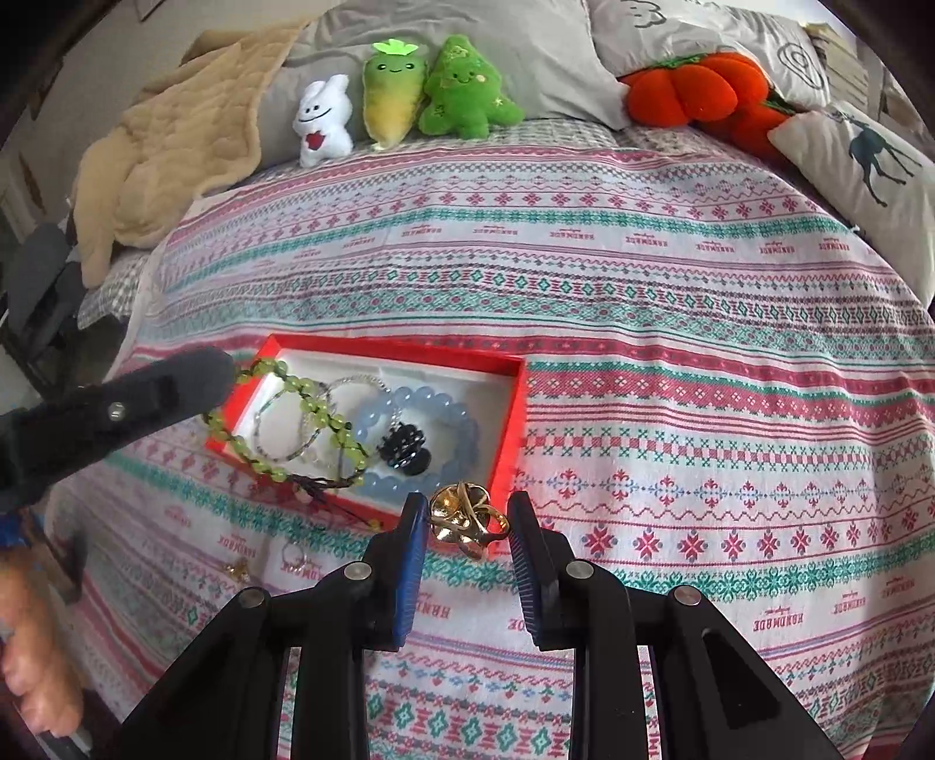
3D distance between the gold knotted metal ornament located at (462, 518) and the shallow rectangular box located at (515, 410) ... 7.0 centimeters
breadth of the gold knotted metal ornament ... 2.2 centimeters
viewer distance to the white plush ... 43.6 centimeters
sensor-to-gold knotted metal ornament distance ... 11.6 centimeters
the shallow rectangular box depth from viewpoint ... 17.2 centimeters
